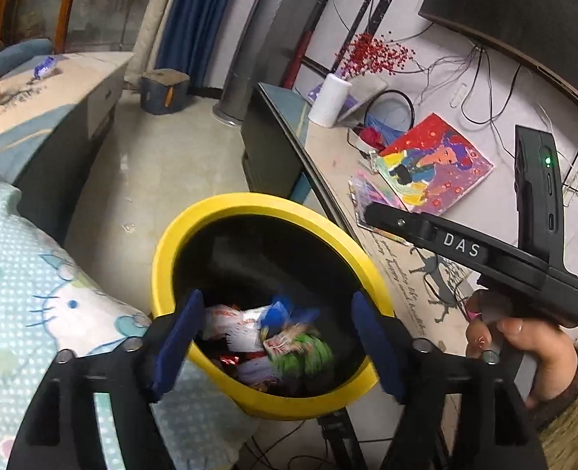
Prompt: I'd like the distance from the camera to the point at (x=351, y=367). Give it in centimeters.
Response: roughly 26.0 centimeters

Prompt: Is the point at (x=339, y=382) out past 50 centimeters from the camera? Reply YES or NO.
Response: NO

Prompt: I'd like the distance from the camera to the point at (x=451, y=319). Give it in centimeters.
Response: roughly 45.4 centimeters

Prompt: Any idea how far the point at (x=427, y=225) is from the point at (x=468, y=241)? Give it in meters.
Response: roughly 0.031 meters

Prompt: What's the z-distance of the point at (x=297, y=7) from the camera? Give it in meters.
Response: roughly 1.126 meters

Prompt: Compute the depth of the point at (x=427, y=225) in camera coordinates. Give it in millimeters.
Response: roughly 146 millimeters

